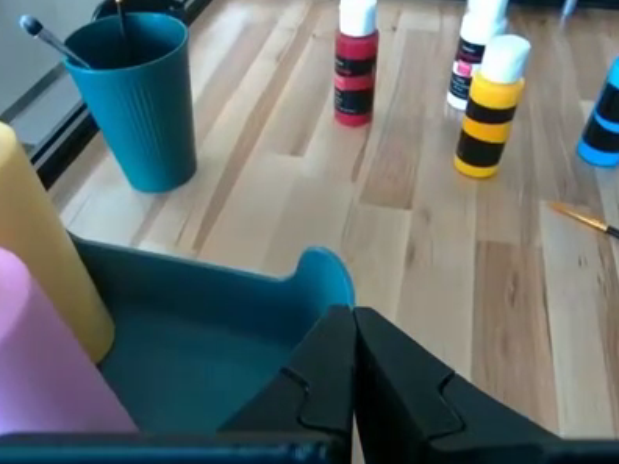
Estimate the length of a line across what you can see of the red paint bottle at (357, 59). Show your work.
True size ≈ 3.1 cm
Endpoints: (335, 58), (375, 61)
Size in the image = √((375 − 335)² + (61 − 58)²) = 40 px
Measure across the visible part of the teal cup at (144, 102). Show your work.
True size ≈ 6.7 cm
Endpoints: (87, 106), (192, 99)
Size in the image = √((192 − 87)² + (106 − 99)²) = 105 px
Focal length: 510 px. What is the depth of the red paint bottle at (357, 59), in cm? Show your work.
Distance = focal length × true size ÷ size in the image = 510 × 3.1 ÷ 40 = 39.5 cm
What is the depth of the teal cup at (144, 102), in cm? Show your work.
Distance = focal length × true size ÷ size in the image = 510 × 6.7 ÷ 105 = 32.5 cm
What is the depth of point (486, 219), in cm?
35.3
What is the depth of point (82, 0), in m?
2.88
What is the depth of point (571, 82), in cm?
47.0
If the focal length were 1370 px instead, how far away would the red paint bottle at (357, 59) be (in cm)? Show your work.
Distance = focal length × true size ÷ size in the image = 1370 × 3.1 ÷ 40 = 106.2 cm
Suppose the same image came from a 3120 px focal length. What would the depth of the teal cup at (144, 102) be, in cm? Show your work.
Distance = focal length × true size ÷ size in the image = 3120 × 6.7 ÷ 105 = 199.1 cm
